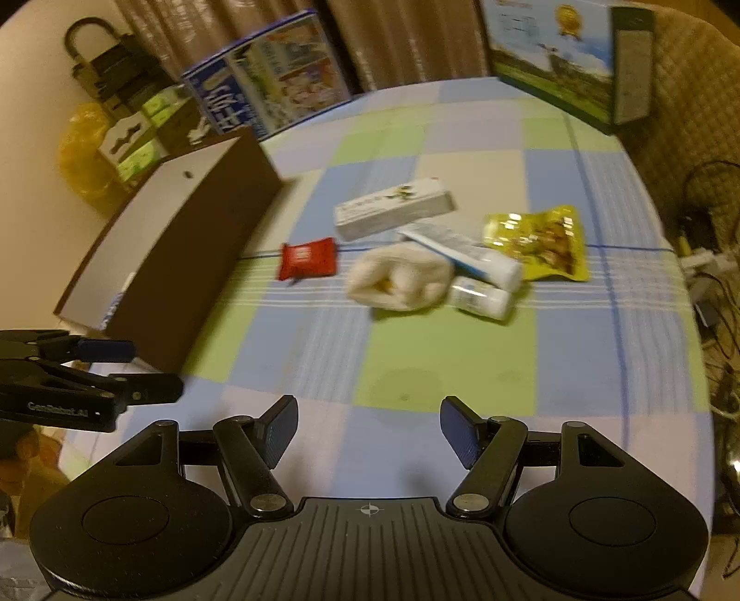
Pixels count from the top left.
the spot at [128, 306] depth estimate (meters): 0.288
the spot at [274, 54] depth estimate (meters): 0.481
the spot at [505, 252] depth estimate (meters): 0.309
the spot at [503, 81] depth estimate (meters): 0.491
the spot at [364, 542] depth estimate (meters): 0.048
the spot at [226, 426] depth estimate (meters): 0.087
